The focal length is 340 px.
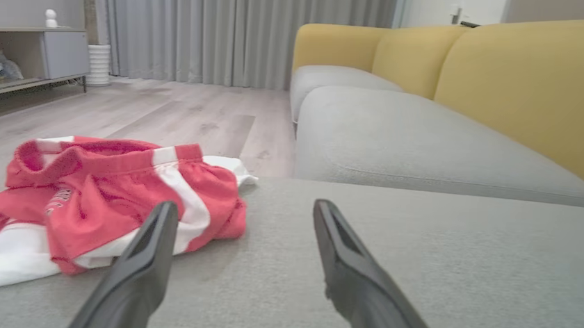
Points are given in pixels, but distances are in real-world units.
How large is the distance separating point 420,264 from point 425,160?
0.443m

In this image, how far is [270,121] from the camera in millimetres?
2406

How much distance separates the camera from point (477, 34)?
4.805 feet

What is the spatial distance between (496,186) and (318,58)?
7.960 ft

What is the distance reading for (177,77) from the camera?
12.177 ft

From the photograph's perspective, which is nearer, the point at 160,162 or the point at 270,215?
the point at 160,162

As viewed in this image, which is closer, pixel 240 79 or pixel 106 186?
pixel 106 186

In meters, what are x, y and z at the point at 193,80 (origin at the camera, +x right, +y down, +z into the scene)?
(-1.091, -0.927, 3.728)

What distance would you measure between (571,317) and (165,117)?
221.8 cm

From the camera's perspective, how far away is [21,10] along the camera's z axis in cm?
226.9

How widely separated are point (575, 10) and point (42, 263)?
5.913ft

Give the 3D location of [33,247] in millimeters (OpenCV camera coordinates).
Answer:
(-210, 68, 246)

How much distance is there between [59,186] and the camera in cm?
28.0

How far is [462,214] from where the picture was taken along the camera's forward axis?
1.365 feet

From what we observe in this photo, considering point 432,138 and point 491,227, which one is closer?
point 491,227

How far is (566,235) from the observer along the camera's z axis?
39.0 cm

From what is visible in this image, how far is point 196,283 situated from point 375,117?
819 millimetres

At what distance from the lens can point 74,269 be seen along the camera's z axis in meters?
0.225

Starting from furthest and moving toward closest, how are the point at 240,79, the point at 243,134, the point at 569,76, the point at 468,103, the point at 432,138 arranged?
the point at 240,79 → the point at 243,134 → the point at 468,103 → the point at 569,76 → the point at 432,138

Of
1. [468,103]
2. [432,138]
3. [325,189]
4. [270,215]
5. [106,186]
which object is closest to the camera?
[106,186]

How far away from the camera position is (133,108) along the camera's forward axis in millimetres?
2349

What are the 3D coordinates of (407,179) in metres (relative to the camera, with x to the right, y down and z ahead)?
(0.212, 0.031, 0.665)

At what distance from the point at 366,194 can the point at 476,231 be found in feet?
0.414
